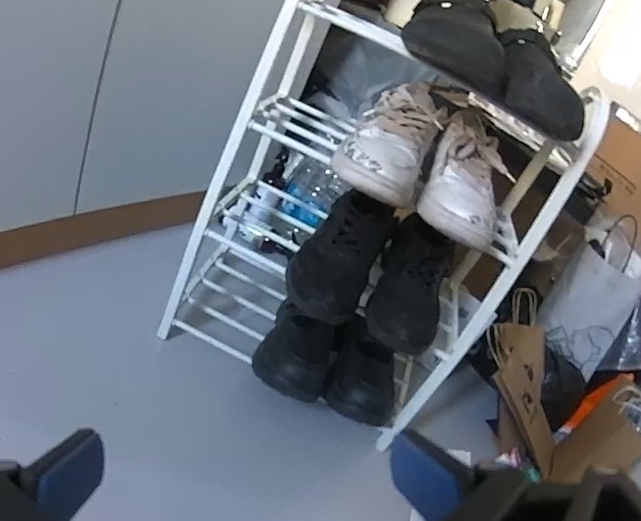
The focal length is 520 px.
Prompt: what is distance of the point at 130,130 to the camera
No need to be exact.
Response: around 79 centimetres

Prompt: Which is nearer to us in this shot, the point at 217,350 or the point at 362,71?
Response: the point at 217,350

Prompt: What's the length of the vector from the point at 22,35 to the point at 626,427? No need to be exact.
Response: around 114 centimetres

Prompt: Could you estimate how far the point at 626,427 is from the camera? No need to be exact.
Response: around 79 centimetres

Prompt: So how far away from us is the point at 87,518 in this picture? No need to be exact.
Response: around 51 centimetres

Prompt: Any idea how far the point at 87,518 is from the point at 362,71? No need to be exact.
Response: around 103 centimetres

